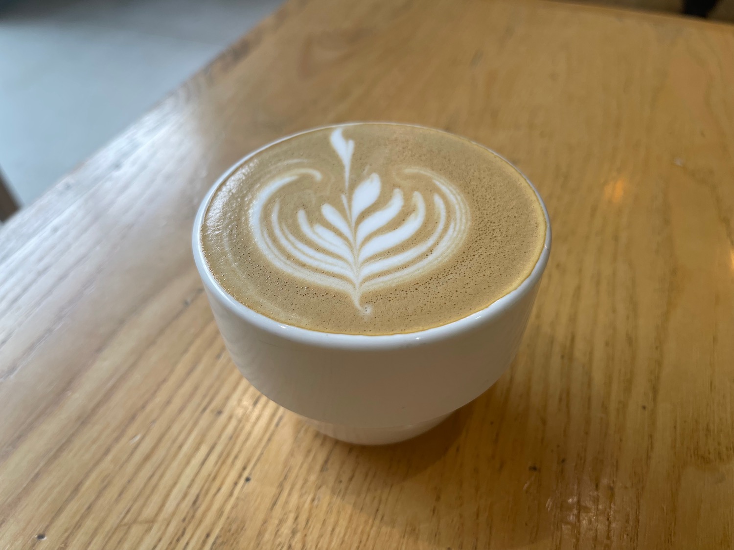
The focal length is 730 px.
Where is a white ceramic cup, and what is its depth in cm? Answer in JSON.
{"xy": [372, 365], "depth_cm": 19.6}
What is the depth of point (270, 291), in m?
0.209
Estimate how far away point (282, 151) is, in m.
0.259
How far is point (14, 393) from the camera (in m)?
0.266
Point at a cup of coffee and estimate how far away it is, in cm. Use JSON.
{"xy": [372, 272], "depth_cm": 21.8}
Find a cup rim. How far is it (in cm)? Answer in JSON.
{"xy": [362, 338], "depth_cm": 19.3}
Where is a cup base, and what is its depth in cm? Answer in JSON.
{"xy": [374, 432], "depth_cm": 23.5}
